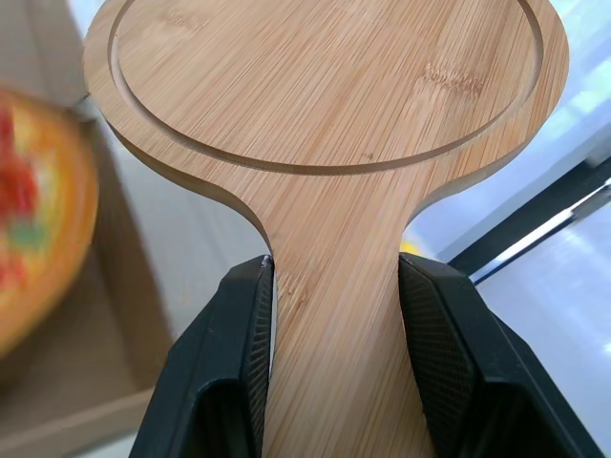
### Compare the depth of point 228,68 and point 232,357; which is closer to the camera? Reply in plain English.
Going with point 232,357.

### Does point 467,149 lie farther from the camera than point 235,42? Yes or no?
no

### Which is the more distant of point 150,33 and point 359,124? Reply in plain English.
It would be point 150,33.

### What's the depth to point 261,24? A rough figure will do. Reply in plain English.
It's 15 cm away.

